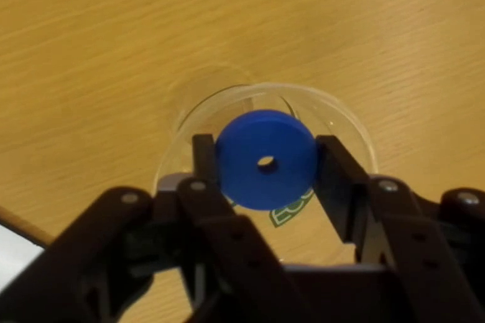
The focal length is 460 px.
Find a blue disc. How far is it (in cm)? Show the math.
Pixel: (265, 146)
Endpoints: (261, 110), (274, 209)
Size in pixels = sqrt((274 - 261)^2 + (209 - 110)^2) = 100 px
True size: about 3.7 cm
Distance = focal length * true size / size in pixels = 460 * 3.7 / 100 = 17.0 cm
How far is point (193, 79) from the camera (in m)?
0.28
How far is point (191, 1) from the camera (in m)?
0.27
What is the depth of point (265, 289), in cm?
8.0
